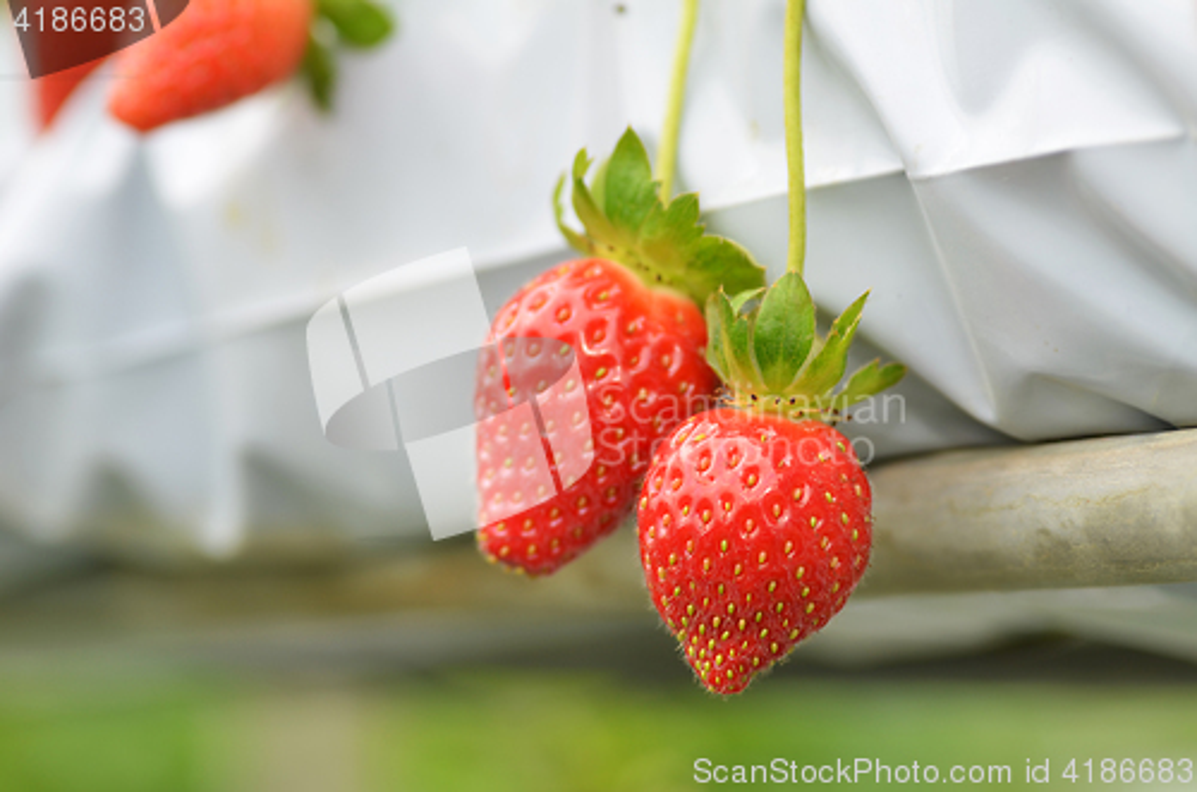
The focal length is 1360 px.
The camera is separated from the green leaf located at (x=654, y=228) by 0.16 meters.
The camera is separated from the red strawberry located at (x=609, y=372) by 0.17 meters.
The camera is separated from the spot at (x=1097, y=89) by 0.15 meters.
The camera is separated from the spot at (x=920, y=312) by 0.17 meters.
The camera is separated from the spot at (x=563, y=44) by 0.20 meters.
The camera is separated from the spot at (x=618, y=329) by 0.17 meters.
